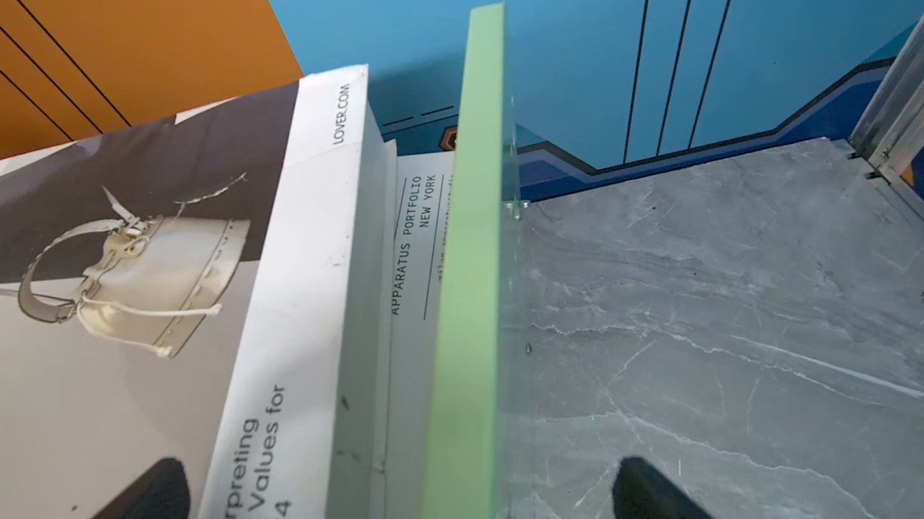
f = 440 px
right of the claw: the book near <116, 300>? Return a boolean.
false
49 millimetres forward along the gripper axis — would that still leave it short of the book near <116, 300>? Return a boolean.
true
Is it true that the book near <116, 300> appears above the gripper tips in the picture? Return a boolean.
true
